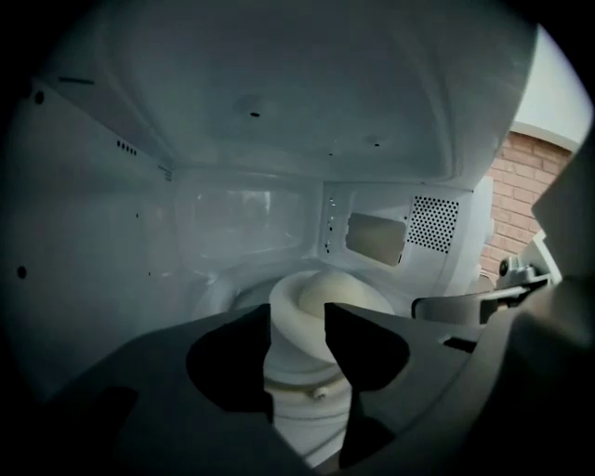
Which is further into the scene, pixel <281, 128> or pixel <203, 185>?
Answer: Pixel <203, 185>.
Can you estimate how far pixel <326, 185> is from pixel <218, 210>?
Answer: 21.7 cm.
Can you tell how much farther the camera is from pixel <263, 182> than from pixel <287, 143>?
Answer: 10.1 cm.
Camera distance of pixel <234, 175>?
Answer: 20.4 cm.
Please tell me whether pixel <326, 185> or pixel <218, 210> is farther from the camera.
Answer: Pixel <326, 185>.
